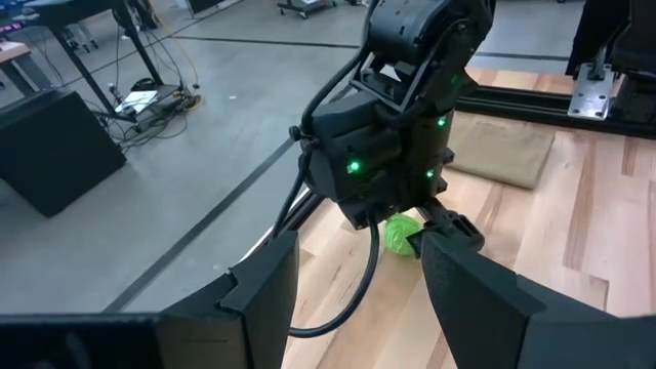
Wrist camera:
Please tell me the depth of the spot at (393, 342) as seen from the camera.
0.35 metres
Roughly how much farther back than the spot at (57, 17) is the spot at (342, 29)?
1.62 metres
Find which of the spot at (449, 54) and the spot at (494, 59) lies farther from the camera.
the spot at (494, 59)
